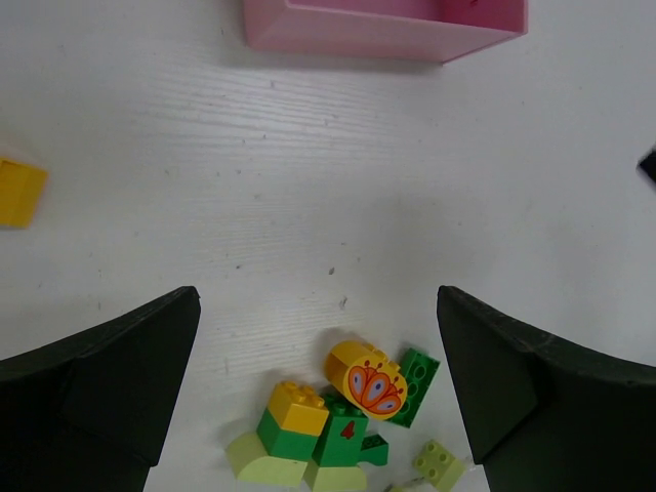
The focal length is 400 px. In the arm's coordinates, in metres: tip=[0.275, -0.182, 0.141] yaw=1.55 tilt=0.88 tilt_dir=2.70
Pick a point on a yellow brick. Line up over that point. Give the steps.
Yellow brick: pixel (297, 409)
Spot straight below the gripper: (233, 257)
Offset right in the picture ≈ 0.034 m
Offset up in the picture ≈ -0.102 m
Picture right, in the arm's axes = (cos(yaw), sin(yaw)) = (cos(1.55), sin(1.55)) = (0.021, 1.000)
Picture up, in the arm's axes = (-sin(yaw), cos(yaw)) = (-1.000, 0.021)
Move = offset right · picture right + offset up · picture up = 0.034 · (0.021, 1.000) + (-0.102) · (-1.000, 0.021) = (0.103, 0.032) m
Goal = tip + move = (0.275, -0.182) + (0.103, 0.032) = (0.378, -0.150) m
Distance to move = √(0.103² + 0.032²) = 0.108 m
Lined up already (within 0.02 m)? 0.108 ≥ 0.02, so no
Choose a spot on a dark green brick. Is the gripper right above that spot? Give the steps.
Dark green brick: pixel (281, 443)
Spot straight below the gripper: (233, 257)
Offset right in the picture ≈ 0.022 m
Offset up in the picture ≈ -0.125 m
Picture right, in the arm's axes = (cos(yaw), sin(yaw)) = (cos(1.55), sin(1.55)) = (0.021, 1.000)
Picture up, in the arm's axes = (-sin(yaw), cos(yaw)) = (-1.000, 0.021)
Move = offset right · picture right + offset up · picture up = 0.022 · (0.021, 1.000) + (-0.125) · (-1.000, 0.021) = (0.125, 0.019) m
Goal = tip + move = (0.275, -0.182) + (0.125, 0.019) = (0.400, -0.163) m
Distance to move = √(0.125² + 0.019²) = 0.126 m
Lined up (within 0.02 m)? 0.126 ≥ 0.02, so no
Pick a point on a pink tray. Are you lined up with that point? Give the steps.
Pink tray: pixel (441, 31)
Spot straight below the gripper: (233, 257)
Offset right in the picture ≈ 0.113 m
Offset up in the picture ≈ 0.139 m
Picture right, in the arm's axes = (cos(yaw), sin(yaw)) = (cos(1.55), sin(1.55)) = (0.021, 1.000)
Picture up, in the arm's axes = (-sin(yaw), cos(yaw)) = (-1.000, 0.021)
Move = offset right · picture right + offset up · picture up = 0.113 · (0.021, 1.000) + 0.139 · (-1.000, 0.021) = (-0.137, 0.116) m
Goal = tip + move = (0.275, -0.182) + (-0.137, 0.116) = (0.138, -0.066) m
Distance to move = √((-0.137)² + 0.116²) = 0.180 m
Lined up (within 0.02 m)? 0.180 ≥ 0.02, so no
